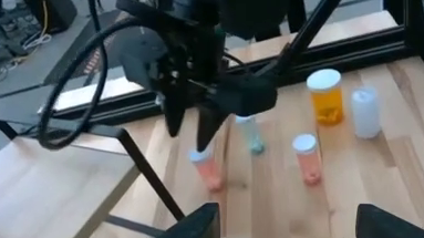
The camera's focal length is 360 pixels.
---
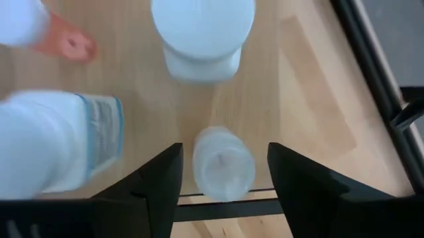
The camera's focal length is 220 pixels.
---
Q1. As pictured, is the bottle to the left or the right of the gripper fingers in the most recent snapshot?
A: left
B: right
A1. A

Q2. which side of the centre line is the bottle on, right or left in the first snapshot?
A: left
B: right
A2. B

